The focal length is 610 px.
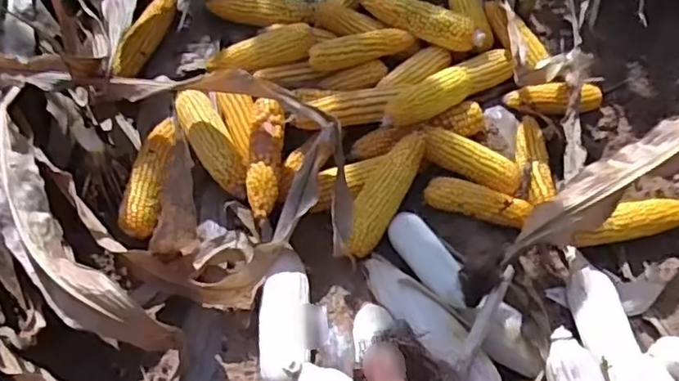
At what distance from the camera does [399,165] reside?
80.7 cm

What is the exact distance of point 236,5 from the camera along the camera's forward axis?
1024mm

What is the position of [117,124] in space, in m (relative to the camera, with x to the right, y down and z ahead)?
(-0.354, -0.105, 0.979)

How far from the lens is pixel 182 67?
101.4 cm

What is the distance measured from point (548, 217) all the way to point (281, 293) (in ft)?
1.11

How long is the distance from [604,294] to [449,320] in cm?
19.4

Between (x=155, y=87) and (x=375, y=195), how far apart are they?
0.34 metres

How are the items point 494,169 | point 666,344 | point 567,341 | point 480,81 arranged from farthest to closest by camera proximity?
point 480,81
point 494,169
point 666,344
point 567,341

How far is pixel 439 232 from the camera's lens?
2.706ft

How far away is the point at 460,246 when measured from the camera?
80.9cm

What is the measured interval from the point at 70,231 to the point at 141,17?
0.41m

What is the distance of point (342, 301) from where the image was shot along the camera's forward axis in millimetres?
789

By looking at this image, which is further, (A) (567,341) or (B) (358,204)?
(B) (358,204)

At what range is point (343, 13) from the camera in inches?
39.04

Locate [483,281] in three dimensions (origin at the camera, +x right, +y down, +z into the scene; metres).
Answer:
(0.160, 0.102, 0.687)

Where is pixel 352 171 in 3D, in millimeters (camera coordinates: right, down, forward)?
(17, -26, 843)

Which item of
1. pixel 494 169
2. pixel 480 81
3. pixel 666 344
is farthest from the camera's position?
pixel 480 81

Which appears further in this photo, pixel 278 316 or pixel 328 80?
pixel 328 80

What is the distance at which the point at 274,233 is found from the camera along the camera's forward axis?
0.82 m

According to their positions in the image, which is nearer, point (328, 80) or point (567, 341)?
point (567, 341)

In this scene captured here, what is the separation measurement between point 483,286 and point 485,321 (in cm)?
3.8

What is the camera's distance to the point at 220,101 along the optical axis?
37.06 inches

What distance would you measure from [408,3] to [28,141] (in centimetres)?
57.6
